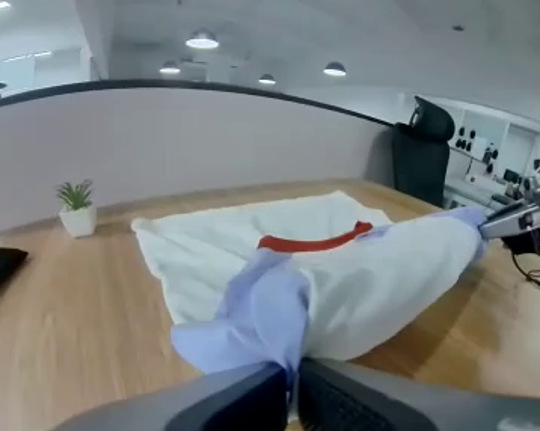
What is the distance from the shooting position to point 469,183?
5.211 ft

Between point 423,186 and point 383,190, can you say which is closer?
point 383,190

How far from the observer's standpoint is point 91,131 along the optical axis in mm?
381

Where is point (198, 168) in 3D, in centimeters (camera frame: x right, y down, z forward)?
(-17.1, -11.6, 54.0)

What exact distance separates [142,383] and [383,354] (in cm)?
20.5

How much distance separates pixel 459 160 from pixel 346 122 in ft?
6.014

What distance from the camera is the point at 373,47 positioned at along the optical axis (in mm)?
4470

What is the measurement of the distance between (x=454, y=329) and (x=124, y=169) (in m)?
0.621

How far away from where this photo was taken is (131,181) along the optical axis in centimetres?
46.2

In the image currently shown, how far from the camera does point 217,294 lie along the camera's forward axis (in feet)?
0.754

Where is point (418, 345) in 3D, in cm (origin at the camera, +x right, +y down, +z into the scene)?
(14.7, 12.6, 17.5)

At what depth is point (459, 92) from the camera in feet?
12.278

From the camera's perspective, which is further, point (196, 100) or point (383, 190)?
point (383, 190)

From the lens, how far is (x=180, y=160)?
0.508m

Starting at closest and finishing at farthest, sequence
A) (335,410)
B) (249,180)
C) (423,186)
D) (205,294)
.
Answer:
(335,410) < (205,294) < (249,180) < (423,186)

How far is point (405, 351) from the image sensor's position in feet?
0.555

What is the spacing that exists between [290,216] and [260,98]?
0.324 m
